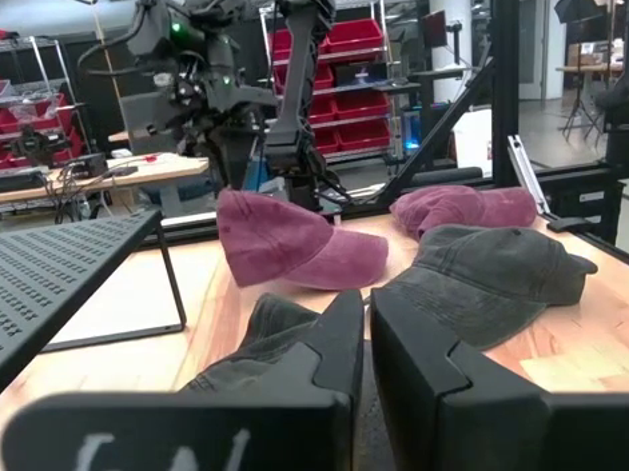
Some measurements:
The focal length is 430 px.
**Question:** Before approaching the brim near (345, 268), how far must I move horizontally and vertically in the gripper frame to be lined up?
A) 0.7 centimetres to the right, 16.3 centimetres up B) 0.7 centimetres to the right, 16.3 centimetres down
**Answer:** B) 0.7 centimetres to the right, 16.3 centimetres down

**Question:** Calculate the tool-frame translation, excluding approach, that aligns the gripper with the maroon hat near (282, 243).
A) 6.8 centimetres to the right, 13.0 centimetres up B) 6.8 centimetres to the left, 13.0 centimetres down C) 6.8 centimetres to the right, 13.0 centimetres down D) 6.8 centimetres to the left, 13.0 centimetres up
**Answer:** B) 6.8 centimetres to the left, 13.0 centimetres down

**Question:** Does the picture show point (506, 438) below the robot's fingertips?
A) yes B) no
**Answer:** A) yes

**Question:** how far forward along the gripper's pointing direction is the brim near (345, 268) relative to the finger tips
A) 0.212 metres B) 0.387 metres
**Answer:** B) 0.387 metres

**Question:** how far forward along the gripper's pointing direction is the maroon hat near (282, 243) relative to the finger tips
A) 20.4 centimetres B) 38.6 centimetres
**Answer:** B) 38.6 centimetres

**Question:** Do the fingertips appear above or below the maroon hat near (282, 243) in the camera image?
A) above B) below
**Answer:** B) below

